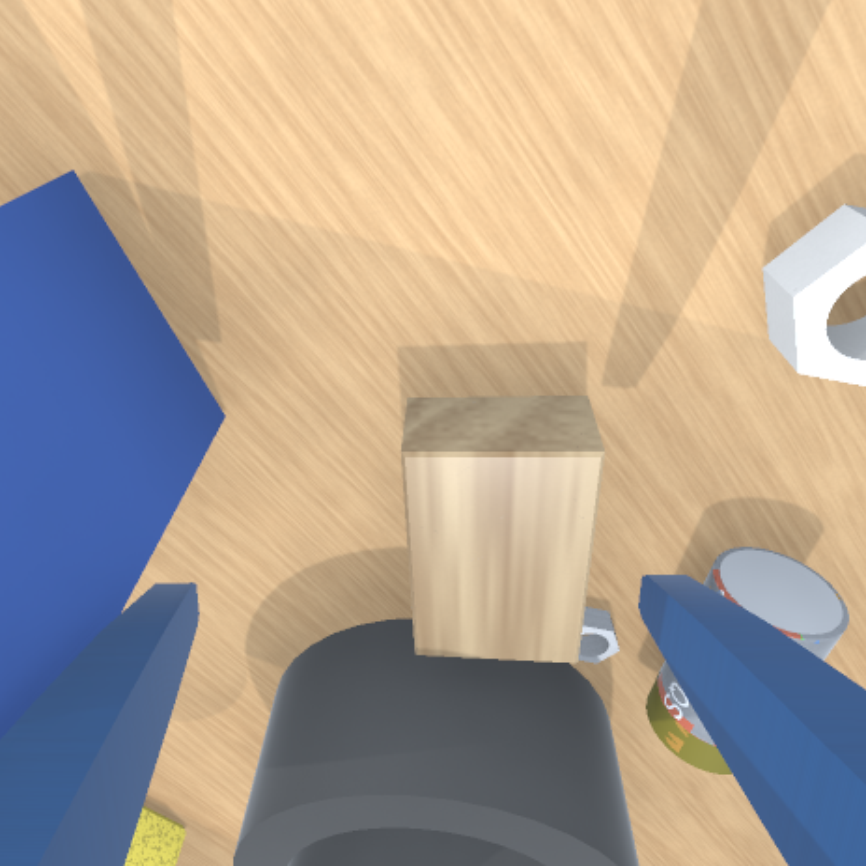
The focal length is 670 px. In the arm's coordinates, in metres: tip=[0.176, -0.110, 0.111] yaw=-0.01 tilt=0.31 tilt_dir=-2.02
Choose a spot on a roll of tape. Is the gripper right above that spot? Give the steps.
Roll of tape: at (433, 762)
Going straight down, the gripper lands at: (423, 512)
Error right in the picture ≈ 0.006 m
Error up in the picture ≈ -0.056 m
Picture right, in the arm's axes = (cos(yaw), sin(yaw)) = (cos(-0.01), sin(-0.01)) = (1.000, -0.010)
Picture up, in the arm's axes = (-sin(yaw), cos(yaw)) = (0.010, 1.000)
Move = error right * picture right + error up * picture up = 0.006 * (1.000, -0.010) + (-0.056) * (0.010, 1.000) = (0.005, -0.056) m
New position = tip + move = (0.176, -0.110) + (0.005, -0.056) = (0.181, -0.166) m
Length of the move = sqrt(0.005^2 + (-0.056)^2) = 0.056 m
Lined up (within 0.02 m)? 0.056 >= 0.02, so no
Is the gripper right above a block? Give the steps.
Block: at (501, 523)
Going straight down, the gripper lands at: (423, 512)
Error right in the picture ≈ 0.015 m
Error up in the picture ≈ -0.001 m
Picture right, in the arm's axes = (cos(yaw), sin(yaw)) = (cos(-0.01), sin(-0.01)) = (1.000, -0.010)
Picture up, in the arm's axes = (-sin(yaw), cos(yaw)) = (0.010, 1.000)
Move = error right * picture right + error up * picture up = 0.015 * (1.000, -0.010) + (-0.001) * (0.010, 1.000) = (0.015, -0.001) m
New position = tip + move = (0.176, -0.110) + (0.015, -0.001) = (0.191, -0.111) m
Length of the move = sqrt(0.015^2 + (-0.001)^2) = 0.015 m
Lined up (within 0.02 m)? 0.015 < 0.02, so yes
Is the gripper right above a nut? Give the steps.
Nut: at (600, 642)
Going straight down, the gripper lands at: (423, 512)
Error right in the picture ≈ 0.047 m
Error up in the picture ≈ -0.056 m
Picture right, in the arm's axes = (cos(yaw), sin(yaw)) = (cos(-0.01), sin(-0.01)) = (1.000, -0.010)
Picture up, in the arm's axes = (-sin(yaw), cos(yaw)) = (0.010, 1.000)
Move = error right * picture right + error up * picture up = 0.047 * (1.000, -0.010) + (-0.056) * (0.010, 1.000) = (0.046, -0.056) m
New position = tip + move = (0.176, -0.110) + (0.046, -0.056) = (0.222, -0.166) m
Length of the move = sqrt(0.046^2 + (-0.056)^2) = 0.072 m
Lined up (within 0.02 m)? 0.072 >= 0.02, so no
